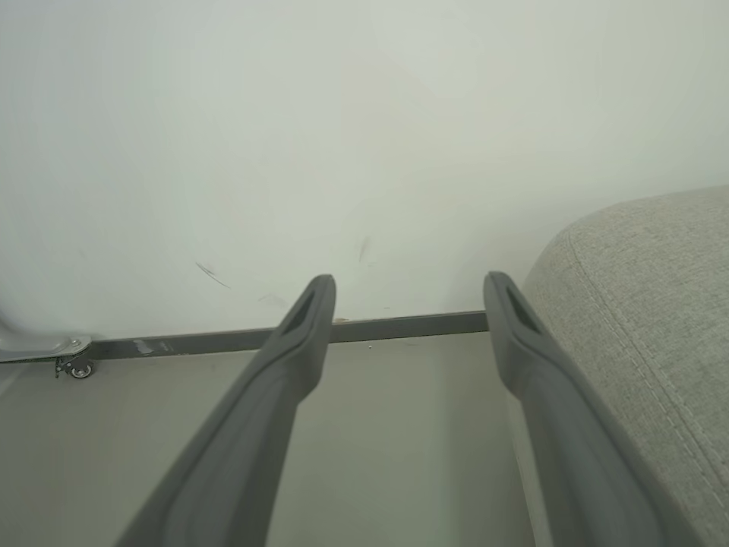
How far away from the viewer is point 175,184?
563mm

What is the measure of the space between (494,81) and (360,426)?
1.594 ft

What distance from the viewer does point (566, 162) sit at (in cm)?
47.1

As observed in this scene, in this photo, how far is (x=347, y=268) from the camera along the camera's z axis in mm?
606

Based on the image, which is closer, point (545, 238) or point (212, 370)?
point (545, 238)

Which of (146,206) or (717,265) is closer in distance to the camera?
(717,265)

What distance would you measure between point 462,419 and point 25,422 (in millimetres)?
763

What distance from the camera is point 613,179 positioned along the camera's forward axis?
1.558ft

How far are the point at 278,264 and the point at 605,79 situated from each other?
19.68 inches

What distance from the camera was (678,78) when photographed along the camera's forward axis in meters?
0.40

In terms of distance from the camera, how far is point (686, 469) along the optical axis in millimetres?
132

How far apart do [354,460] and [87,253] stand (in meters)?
0.55

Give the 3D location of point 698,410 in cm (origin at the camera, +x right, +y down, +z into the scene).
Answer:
(13.7, 5.6, 13.9)

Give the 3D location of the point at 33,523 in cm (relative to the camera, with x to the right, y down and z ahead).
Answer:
(-46.2, 34.7, 50.8)

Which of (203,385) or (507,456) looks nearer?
(507,456)

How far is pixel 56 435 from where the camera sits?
634mm

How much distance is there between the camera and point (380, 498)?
0.46 metres

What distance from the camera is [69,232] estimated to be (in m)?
0.64

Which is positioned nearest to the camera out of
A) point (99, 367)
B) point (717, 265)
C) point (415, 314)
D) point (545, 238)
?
point (717, 265)

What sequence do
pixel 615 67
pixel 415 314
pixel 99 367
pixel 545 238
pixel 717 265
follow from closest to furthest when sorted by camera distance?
pixel 717 265 < pixel 615 67 < pixel 545 238 < pixel 415 314 < pixel 99 367

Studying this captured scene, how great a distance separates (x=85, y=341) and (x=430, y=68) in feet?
2.51

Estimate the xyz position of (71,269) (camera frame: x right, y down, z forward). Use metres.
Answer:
(-0.506, -0.007, 0.677)

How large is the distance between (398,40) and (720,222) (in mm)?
360
